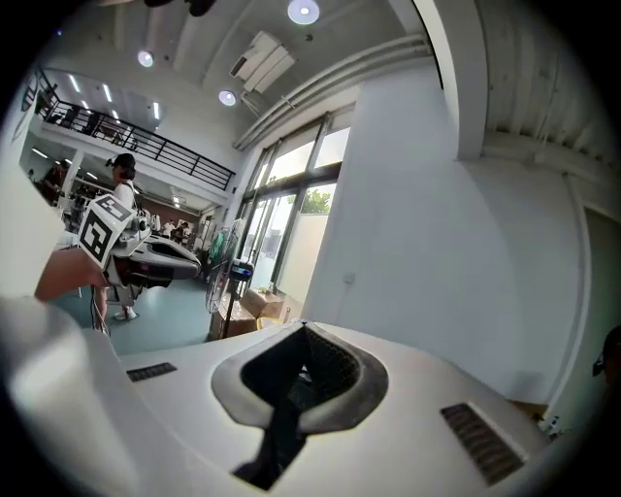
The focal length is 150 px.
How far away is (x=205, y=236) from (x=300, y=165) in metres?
3.212

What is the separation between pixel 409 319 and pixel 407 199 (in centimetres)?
90.2

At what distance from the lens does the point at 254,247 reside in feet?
9.102

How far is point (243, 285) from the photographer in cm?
274.2

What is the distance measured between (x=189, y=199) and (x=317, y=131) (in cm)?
521.2

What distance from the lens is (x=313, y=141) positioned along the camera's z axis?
2532 millimetres

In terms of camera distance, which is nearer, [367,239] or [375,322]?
[375,322]

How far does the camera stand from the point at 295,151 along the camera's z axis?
2837 millimetres

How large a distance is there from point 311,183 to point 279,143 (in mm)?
2370

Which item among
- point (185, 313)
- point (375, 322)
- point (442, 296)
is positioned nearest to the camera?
point (442, 296)

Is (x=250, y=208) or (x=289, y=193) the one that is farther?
(x=250, y=208)

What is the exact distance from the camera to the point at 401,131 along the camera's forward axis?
1.132 metres

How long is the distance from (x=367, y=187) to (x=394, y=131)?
78.2 cm

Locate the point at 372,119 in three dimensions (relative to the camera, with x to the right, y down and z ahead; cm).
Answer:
(79.0, -163.7, 139.5)

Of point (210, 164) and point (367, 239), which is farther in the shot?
point (210, 164)

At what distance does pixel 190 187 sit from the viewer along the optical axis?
341.5 cm

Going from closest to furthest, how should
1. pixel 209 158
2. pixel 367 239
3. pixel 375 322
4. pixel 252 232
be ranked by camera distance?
pixel 375 322 < pixel 367 239 < pixel 252 232 < pixel 209 158

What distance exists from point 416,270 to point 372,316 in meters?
0.460

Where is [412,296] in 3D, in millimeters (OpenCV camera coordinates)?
(698, 314, 842)

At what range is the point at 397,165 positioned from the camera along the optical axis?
1.110 m

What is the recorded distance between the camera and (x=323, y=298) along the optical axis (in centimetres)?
127.4

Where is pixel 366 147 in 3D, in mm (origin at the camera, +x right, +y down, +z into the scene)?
(634, -1144, 1369)

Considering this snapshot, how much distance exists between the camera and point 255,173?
3.828 metres
